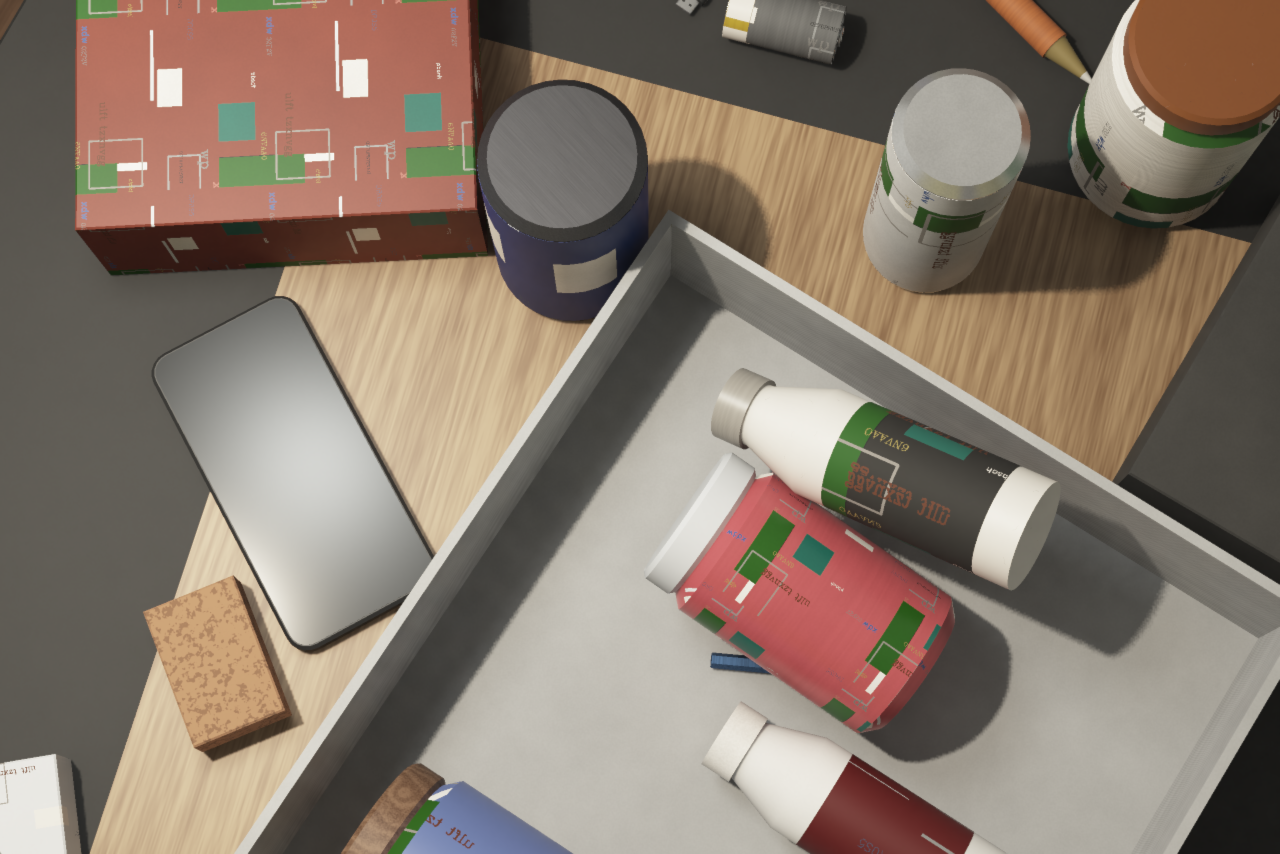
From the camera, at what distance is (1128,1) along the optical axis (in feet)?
3.423

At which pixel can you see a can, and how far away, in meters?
(944, 178), 0.884 meters

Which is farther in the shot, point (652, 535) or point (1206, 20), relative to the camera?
point (652, 535)

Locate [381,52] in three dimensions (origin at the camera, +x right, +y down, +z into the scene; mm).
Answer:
(-107, -155, 969)

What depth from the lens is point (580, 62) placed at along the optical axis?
3.406 feet

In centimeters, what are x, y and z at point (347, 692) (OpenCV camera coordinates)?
(-11.3, 10.2, 90.1)

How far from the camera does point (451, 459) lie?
39.29 inches

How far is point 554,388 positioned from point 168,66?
0.701 feet

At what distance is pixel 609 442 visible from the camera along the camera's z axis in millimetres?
996

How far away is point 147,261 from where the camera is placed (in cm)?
100.0

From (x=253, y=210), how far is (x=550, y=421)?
14.9cm

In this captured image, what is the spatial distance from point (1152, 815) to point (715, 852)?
0.180m

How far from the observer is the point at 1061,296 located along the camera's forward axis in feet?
3.322

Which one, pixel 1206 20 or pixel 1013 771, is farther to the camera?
pixel 1013 771

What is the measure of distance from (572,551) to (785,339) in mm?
128

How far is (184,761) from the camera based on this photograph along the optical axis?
0.970m

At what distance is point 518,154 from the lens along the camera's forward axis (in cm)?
90.0
